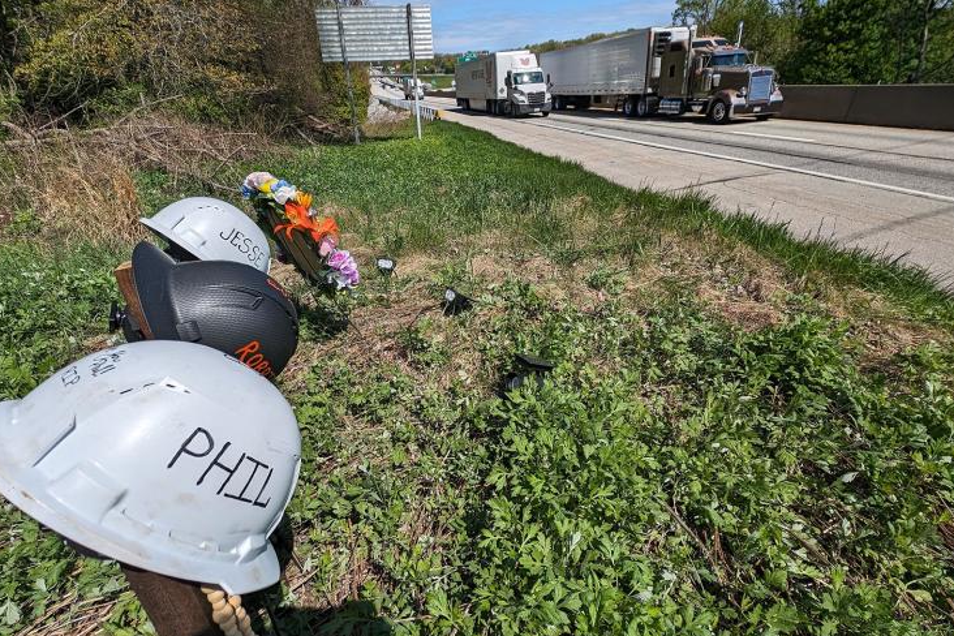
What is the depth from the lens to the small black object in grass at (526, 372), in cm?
304.7
